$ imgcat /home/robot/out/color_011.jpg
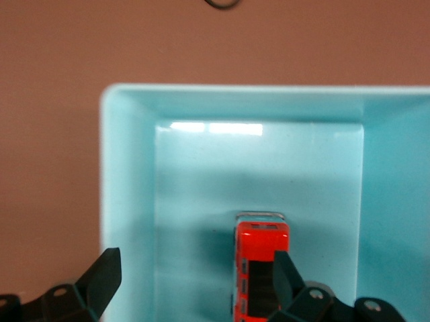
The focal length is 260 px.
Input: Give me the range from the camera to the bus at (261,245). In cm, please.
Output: 22.3 cm
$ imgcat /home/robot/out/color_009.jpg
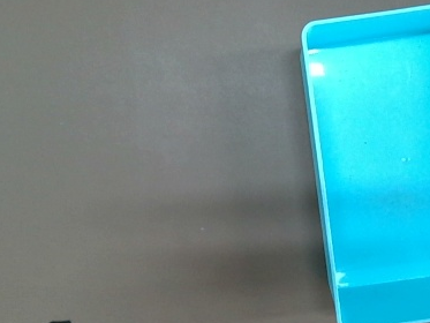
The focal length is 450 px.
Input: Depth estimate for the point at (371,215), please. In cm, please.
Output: 54.3 cm
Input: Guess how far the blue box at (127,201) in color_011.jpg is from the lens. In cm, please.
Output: 22.7 cm
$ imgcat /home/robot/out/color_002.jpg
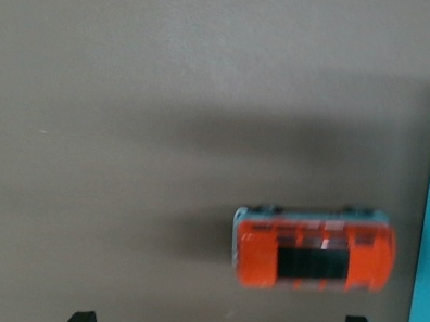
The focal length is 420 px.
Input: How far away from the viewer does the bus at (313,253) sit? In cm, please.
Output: 28.2 cm
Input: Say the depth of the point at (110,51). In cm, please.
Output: 32.7 cm
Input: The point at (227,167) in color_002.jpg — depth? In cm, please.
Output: 33.4 cm
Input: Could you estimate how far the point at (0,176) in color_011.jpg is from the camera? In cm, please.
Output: 29.2 cm
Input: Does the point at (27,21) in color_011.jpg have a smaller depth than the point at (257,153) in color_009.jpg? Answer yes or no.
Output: yes
